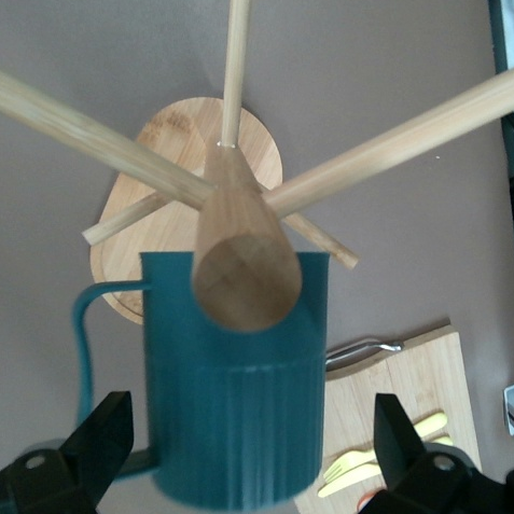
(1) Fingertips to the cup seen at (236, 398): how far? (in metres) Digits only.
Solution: 0.049
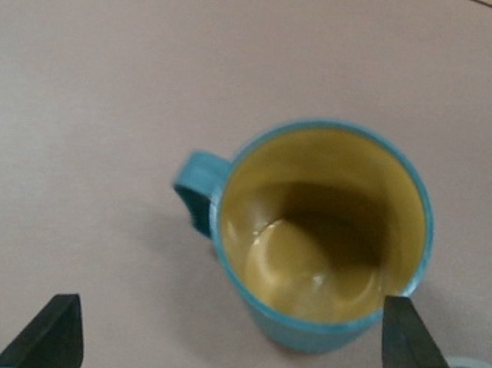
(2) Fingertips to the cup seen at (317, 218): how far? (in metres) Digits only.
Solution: 0.126
